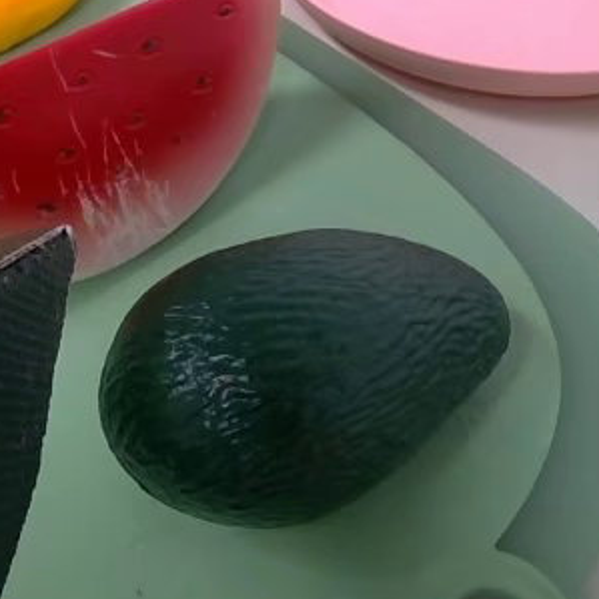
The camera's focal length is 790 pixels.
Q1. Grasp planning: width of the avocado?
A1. It measures about 0.072 m.

